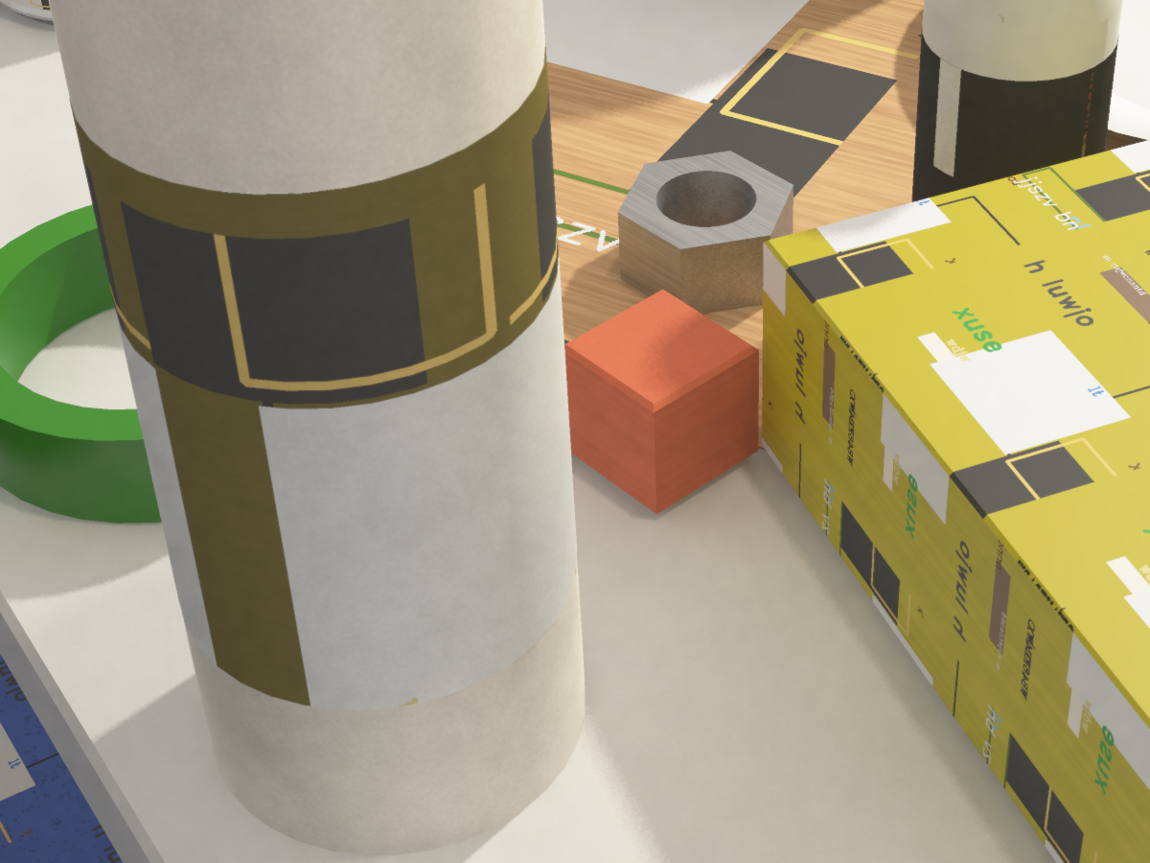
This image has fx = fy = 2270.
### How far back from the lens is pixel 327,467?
369 mm.

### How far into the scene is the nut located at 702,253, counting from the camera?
544 mm.

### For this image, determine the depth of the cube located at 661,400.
482 mm.

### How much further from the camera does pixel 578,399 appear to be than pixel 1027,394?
66 mm.

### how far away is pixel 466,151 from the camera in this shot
342 mm.

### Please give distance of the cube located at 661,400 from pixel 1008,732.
105 mm.

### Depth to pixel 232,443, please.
370 mm.

